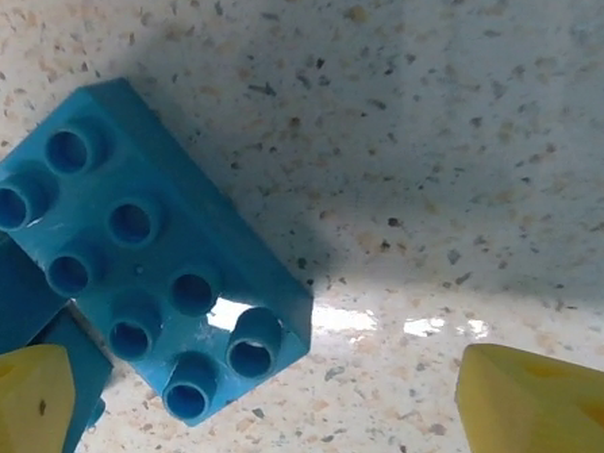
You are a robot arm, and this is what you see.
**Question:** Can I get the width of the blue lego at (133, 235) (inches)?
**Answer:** 1.4in

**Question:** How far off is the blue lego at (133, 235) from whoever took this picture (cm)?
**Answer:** 9.4cm

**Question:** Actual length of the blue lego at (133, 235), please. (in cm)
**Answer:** 6.1cm

